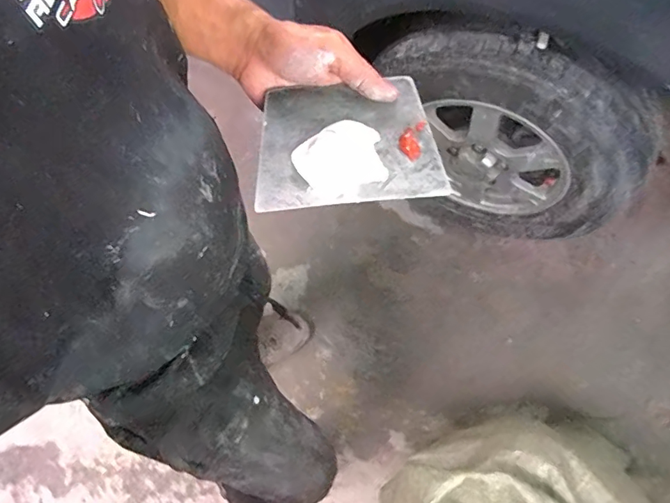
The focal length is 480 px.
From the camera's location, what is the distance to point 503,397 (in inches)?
50.03

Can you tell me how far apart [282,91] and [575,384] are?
119.0 centimetres

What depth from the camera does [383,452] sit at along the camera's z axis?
1.197 metres

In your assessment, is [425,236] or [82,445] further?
[425,236]

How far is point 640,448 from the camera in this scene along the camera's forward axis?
1.180 metres

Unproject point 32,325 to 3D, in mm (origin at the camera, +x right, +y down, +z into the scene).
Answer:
(-146, 35, 223)

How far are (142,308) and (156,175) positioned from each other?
0.094 m

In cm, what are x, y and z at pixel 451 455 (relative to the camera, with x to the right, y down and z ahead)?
(18.9, 33.7, 83.1)

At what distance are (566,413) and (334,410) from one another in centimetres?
56.3

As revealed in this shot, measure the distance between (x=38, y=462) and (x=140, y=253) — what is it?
3.977 feet

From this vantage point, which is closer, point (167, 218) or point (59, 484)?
point (167, 218)

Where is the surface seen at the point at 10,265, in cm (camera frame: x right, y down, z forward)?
(-14.4, 0.6, 20.4)

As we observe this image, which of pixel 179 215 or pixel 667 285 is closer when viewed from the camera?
pixel 179 215

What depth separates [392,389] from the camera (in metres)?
1.260

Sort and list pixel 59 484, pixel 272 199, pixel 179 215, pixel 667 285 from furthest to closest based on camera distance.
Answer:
pixel 667 285 > pixel 59 484 > pixel 272 199 > pixel 179 215

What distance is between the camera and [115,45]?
250 millimetres

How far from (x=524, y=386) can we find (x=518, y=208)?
1.486ft

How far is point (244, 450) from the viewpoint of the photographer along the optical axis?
0.547 metres

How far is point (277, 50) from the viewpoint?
34.6 centimetres

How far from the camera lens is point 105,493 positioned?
116.7 centimetres

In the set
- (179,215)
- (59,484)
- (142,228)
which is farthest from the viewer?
(59,484)

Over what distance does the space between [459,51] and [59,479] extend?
52.59 inches

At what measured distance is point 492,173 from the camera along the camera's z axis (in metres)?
1.116
